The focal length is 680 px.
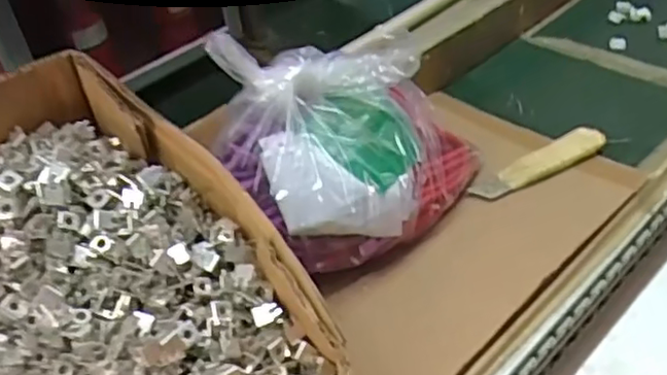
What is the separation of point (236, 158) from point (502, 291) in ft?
0.57

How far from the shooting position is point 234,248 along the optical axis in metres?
0.35

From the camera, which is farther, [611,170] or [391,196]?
[611,170]

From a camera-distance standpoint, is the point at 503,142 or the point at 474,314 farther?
the point at 503,142

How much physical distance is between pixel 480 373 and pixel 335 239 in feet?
0.36

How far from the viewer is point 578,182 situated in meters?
0.47

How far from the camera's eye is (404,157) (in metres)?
0.41

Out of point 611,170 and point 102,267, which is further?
point 611,170

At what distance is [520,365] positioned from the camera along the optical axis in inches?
14.91

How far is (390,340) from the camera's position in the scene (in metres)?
0.38

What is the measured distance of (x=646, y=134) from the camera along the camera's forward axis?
554 mm

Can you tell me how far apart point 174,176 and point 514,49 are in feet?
1.27

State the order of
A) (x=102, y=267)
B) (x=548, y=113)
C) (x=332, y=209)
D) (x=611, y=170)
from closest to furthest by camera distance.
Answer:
(x=102, y=267) < (x=332, y=209) < (x=611, y=170) < (x=548, y=113)

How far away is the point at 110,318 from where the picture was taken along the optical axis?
12.68 inches

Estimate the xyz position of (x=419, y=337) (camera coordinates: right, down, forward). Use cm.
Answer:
(4.8, 8.4, 38.5)

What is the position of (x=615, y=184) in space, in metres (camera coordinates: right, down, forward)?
(0.191, -0.002, 0.464)

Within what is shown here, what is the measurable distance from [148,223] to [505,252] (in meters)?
0.22

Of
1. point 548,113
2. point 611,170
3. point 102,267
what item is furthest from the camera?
point 548,113

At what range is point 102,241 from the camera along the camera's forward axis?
13.64 inches

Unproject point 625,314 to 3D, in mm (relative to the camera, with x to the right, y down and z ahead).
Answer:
(193, 84, 452)

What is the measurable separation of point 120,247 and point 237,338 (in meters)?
0.07

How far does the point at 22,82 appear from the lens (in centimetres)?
39.4

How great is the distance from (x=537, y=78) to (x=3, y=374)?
50.1 cm
